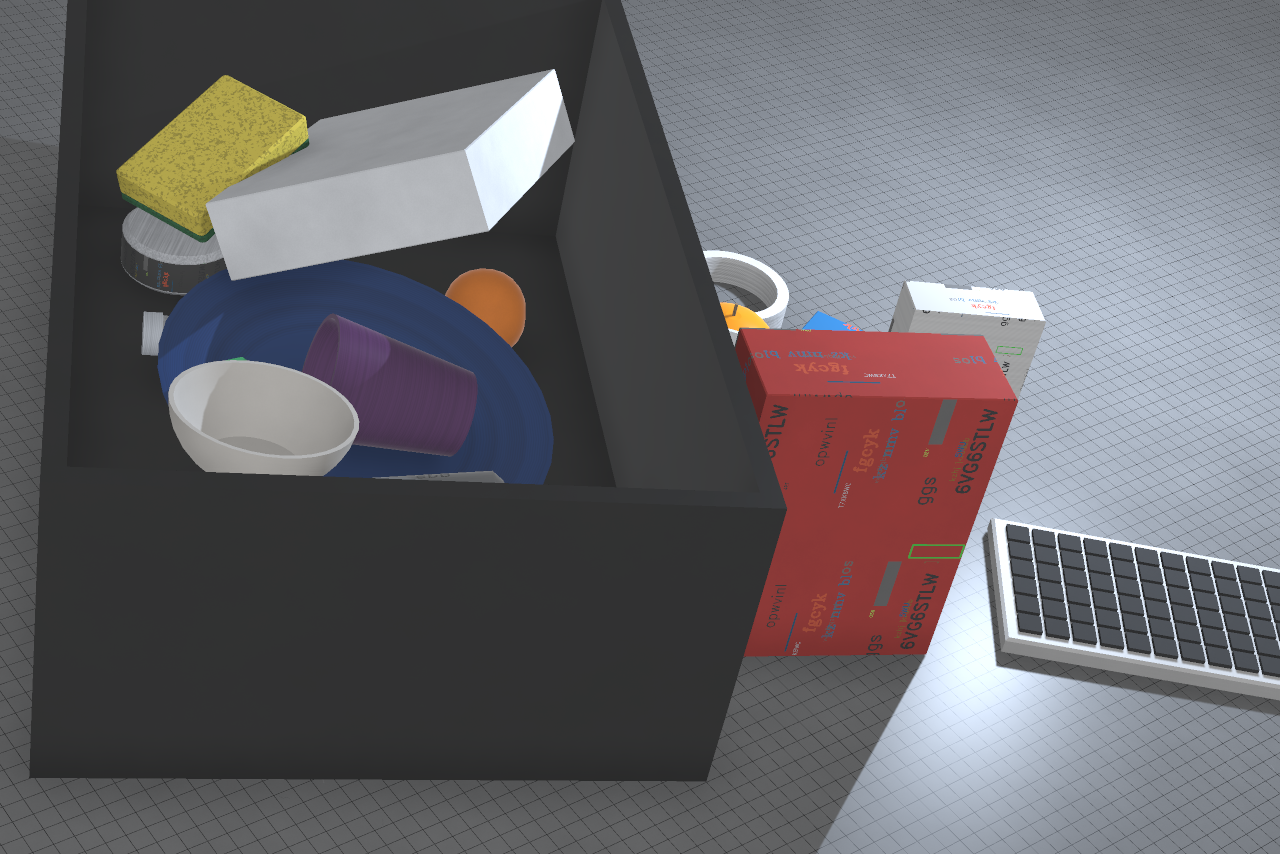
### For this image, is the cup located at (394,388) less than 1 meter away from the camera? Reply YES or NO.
NO

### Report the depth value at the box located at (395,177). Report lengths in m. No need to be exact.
Approximately 1.4 meters.

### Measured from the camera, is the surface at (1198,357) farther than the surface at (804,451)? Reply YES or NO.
YES

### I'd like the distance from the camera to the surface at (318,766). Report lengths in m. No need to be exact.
The camera is 1.3 meters from the surface at (318,766).

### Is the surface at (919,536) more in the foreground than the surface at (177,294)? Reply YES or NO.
YES

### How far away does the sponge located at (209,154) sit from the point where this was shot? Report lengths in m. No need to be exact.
Close to 1.5 meters.

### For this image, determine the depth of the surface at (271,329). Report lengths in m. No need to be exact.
Somewhere near 1.5 meters.

